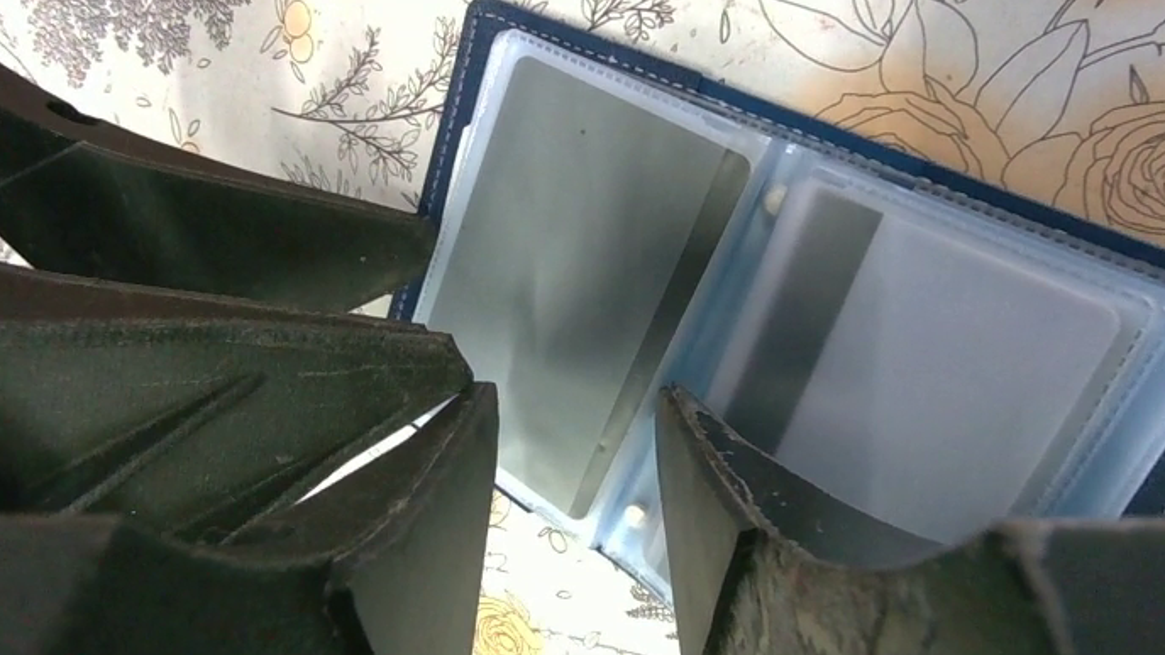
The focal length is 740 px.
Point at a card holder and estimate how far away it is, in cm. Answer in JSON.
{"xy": [977, 361], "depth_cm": 11.6}
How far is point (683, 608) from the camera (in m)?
0.11
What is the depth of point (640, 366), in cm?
14.7
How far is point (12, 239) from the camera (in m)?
0.15
